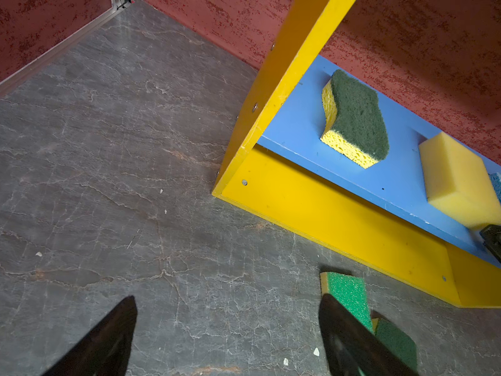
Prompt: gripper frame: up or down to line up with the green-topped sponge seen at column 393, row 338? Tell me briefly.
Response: Move down.

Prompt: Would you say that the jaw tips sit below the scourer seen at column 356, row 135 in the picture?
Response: Yep.

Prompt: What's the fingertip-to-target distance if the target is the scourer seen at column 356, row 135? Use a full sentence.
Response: The scourer seen at column 356, row 135 is located 21.2 cm from the end effector's fingertips.

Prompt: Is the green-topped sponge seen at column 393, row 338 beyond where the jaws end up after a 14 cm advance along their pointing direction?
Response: nope

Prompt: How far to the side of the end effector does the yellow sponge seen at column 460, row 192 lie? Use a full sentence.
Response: Lining my fingers up with the yellow sponge seen at column 460, row 192 takes a sideways move of 25.7 cm to the right.

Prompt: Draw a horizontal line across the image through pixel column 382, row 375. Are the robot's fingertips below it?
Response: Nope.

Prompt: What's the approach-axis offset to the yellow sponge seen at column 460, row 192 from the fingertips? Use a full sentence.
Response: In the pointing direction, the distance still to close between the jaws and the yellow sponge seen at column 460, row 192 is 13.9 cm.

